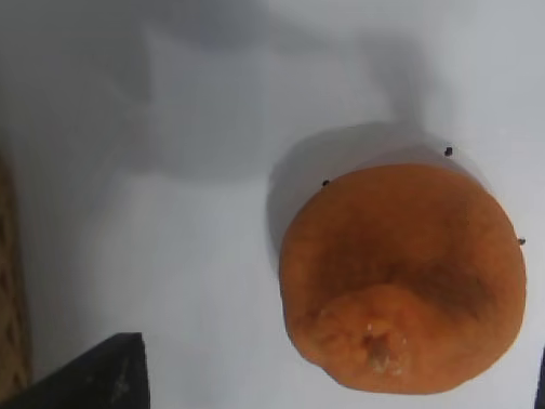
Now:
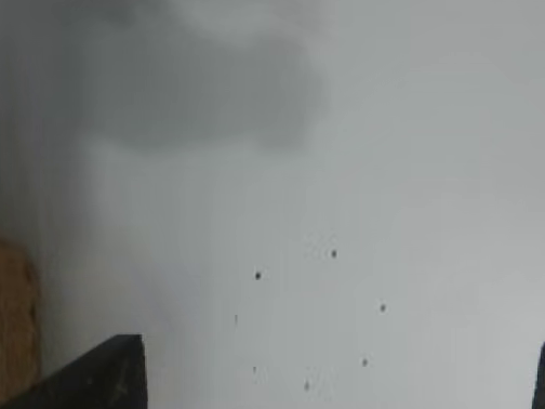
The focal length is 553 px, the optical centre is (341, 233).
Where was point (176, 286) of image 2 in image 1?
[217, 176]
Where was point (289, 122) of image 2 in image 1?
out of view
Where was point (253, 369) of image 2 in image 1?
hidden
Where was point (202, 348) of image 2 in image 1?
[255, 266]
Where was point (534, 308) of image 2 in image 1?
out of view
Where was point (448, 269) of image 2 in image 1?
out of view
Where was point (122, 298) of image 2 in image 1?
[143, 192]
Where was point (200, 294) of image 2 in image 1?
[251, 190]
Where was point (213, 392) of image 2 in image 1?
[270, 325]
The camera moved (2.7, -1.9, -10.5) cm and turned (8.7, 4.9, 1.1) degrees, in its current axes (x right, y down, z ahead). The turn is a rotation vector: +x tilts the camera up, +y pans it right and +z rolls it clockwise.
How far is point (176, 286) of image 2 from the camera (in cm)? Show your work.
Match in image 1: (217, 176)
Lens distortion: small
Corrected for the turn = (217, 176) rotated by (-8.7, -4.9, -1.1) degrees = (166, 263)
Shift in y = 263 - 286 = -23 px
Pixels from centre = 263 - 233 = 30 px
Depth = (focal length · move down - pixels from centre · move ahead) / shift = (553 · (-1.9) - 30 · (-10.5)) / (-23) = (-1050.7 - (-315)) / (-23) = -735.7 / (-23) = 32.0 cm
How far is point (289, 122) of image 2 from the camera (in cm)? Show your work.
Match in image 1: out of view, so can't triangulate
Depth by eye ≈ 32.0 cm
